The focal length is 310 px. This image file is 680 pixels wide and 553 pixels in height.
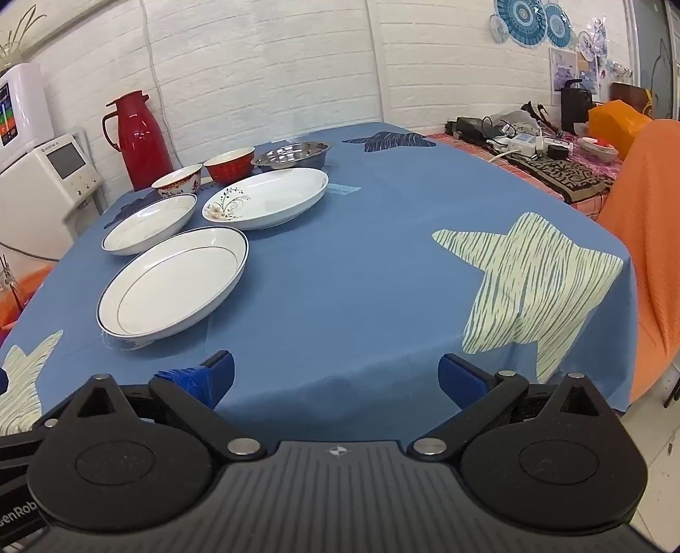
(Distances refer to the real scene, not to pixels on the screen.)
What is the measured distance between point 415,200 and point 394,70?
2.433 feet

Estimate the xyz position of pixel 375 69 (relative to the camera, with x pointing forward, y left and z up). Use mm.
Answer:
(851, -113, 659)

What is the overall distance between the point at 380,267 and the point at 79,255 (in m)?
0.59

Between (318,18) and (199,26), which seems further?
(318,18)

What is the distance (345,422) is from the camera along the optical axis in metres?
0.20

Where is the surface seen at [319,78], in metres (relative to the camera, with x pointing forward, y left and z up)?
(0.833, 0.062, 0.605)

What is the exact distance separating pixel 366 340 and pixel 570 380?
0.520 ft

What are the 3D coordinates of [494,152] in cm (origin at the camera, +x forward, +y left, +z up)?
(78.7, -44.5, 35.6)

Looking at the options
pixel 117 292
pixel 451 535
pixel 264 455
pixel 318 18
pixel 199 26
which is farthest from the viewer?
pixel 318 18

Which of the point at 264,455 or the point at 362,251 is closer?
the point at 264,455

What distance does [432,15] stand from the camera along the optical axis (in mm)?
762

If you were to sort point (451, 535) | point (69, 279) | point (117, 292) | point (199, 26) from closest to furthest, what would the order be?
1. point (451, 535)
2. point (117, 292)
3. point (69, 279)
4. point (199, 26)

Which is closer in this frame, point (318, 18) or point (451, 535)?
point (451, 535)

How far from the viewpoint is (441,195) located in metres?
0.40

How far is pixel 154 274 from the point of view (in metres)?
0.32

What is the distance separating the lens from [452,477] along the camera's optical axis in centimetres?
4.6

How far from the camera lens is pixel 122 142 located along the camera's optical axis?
682mm

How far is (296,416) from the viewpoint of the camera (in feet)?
0.65

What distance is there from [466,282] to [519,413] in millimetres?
191

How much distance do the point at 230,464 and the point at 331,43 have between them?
1039 millimetres

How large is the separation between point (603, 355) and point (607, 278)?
0.342 feet

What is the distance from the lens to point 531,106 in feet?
3.22

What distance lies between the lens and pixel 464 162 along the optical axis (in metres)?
0.50
